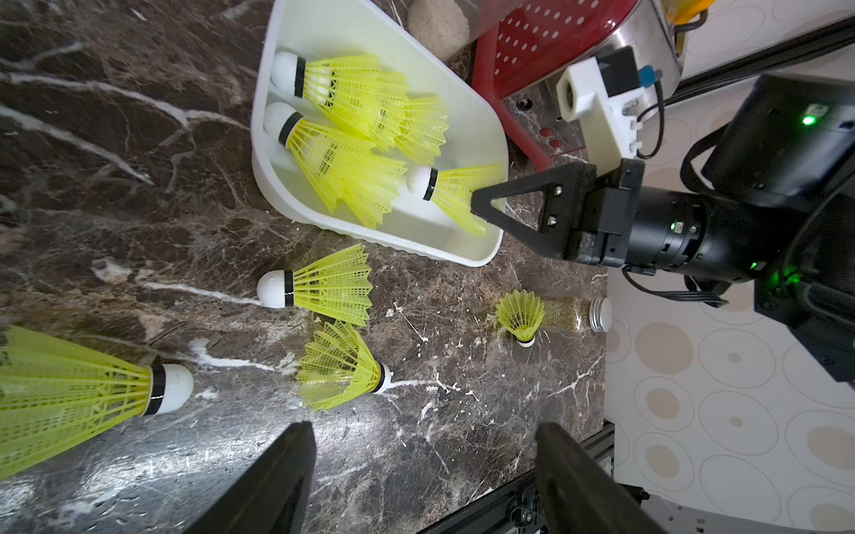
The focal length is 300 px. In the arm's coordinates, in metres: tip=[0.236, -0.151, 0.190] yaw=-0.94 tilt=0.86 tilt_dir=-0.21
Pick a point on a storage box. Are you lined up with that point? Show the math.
Storage box: pixel (277, 185)
Spot straight below the gripper: (269, 347)
Gap right in the image ≈ -0.016 m (as if seen from straight overhead; perspective puts the point's pixel right of the landing spot)
Gap up in the image ≈ 0.100 m
Image right, in the arm's axes = (cos(yaw), sin(yaw)) = (cos(-0.94), sin(-0.94)) = (0.590, -0.808)
Image up, in the arm's axes = (-sin(yaw), cos(yaw)) = (0.808, 0.590)
Move = gap right × image right + gap up × image up = -0.016 × (0.590, -0.808) + 0.100 × (0.808, 0.590) = (0.071, 0.072) m
Target = tip + move = (0.236, -0.151) + (0.071, 0.072) = (0.307, -0.079) m
Distance to move = √(0.071² + 0.072²) = 0.101 m
Lined up (within 0.02 m)? 0.101 ≥ 0.02, so no
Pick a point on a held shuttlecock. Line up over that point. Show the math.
Held shuttlecock: pixel (448, 190)
Spot straight below the gripper: (269, 347)
Gap right in the image ≈ 0.114 m
Gap up in the image ≈ 0.119 m
Image right, in the arm's axes = (cos(yaw), sin(yaw)) = (cos(-0.94), sin(-0.94)) = (0.590, -0.808)
Image up, in the arm's axes = (-sin(yaw), cos(yaw)) = (0.808, 0.590)
Move = gap right × image right + gap up × image up = 0.114 × (0.590, -0.808) + 0.119 × (0.808, 0.590) = (0.163, -0.022) m
Target = tip + move = (0.236, -0.151) + (0.163, -0.022) = (0.399, -0.173) m
Distance to move = √(0.163² + (-0.022)²) = 0.164 m
Already lined up (within 0.02 m)? 0.164 ≥ 0.02, so no
